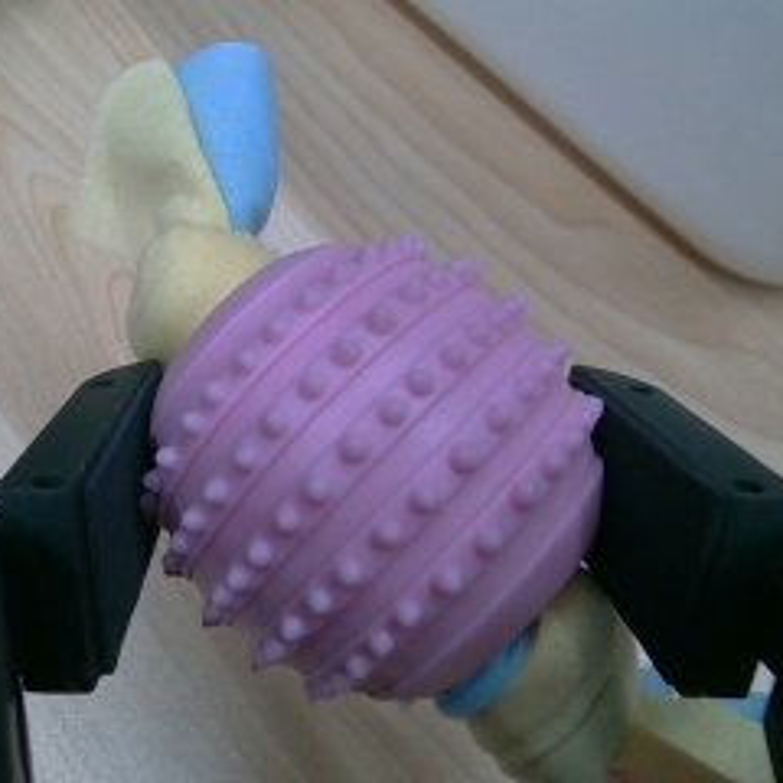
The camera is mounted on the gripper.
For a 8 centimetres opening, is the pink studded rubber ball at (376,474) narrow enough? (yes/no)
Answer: Yes.
